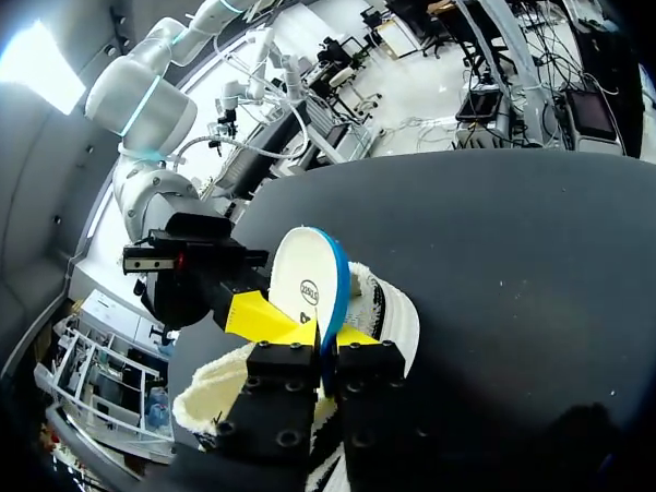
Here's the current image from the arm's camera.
Question: Point column 421, row 419 and the white insole at column 301, row 294: which is further from the camera?
Answer: white insole at column 301, row 294

Question: I'm checking: point column 337, row 136 further than 90 cm from the camera?
Answer: yep

Question: Which sits further from the lens, point column 505, row 259 or point column 286, row 427?
Answer: point column 505, row 259

Question: Estimate depth: point column 370, row 122. (in cm) Leave out the unit.
Answer: 214.3

